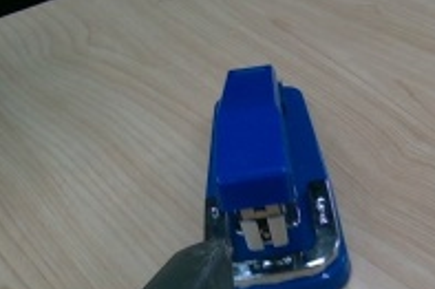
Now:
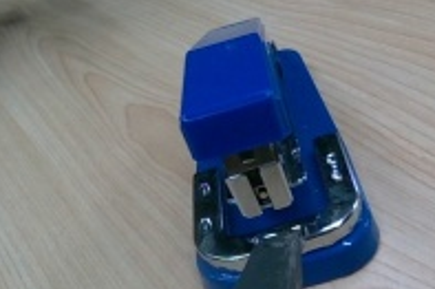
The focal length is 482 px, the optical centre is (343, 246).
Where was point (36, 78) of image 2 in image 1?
out of view
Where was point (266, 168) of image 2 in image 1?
moved
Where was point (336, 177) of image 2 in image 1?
moved
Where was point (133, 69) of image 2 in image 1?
out of view
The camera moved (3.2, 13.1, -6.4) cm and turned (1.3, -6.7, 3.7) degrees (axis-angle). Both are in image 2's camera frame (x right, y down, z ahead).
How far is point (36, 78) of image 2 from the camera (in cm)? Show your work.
Same point in image 1: out of view, so can't triangulate
Depth by eye ≈ 28.9 cm
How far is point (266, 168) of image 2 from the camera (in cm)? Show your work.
Same point in image 1: it moved, so can't triangulate
Depth by eye ≈ 12.4 cm
